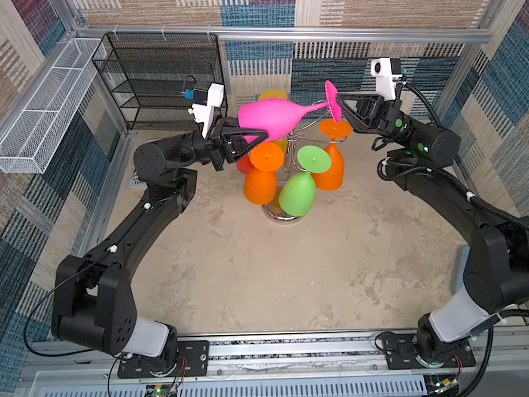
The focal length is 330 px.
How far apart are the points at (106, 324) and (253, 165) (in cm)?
37.0
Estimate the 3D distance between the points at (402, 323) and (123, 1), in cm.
111.5
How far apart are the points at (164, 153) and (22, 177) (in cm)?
46.7
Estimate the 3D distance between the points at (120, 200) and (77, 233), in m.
0.15
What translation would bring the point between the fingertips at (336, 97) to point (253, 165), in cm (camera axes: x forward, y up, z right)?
8.9, -12.7, -15.5
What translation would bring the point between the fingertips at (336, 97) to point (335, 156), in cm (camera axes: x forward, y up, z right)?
20.1, -11.0, 3.9
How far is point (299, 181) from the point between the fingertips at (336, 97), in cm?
23.6
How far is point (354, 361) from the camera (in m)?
0.75
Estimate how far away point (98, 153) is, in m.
1.09
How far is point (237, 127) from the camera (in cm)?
58.4
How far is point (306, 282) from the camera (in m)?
0.86
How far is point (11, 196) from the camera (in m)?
0.72
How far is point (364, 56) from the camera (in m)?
1.08
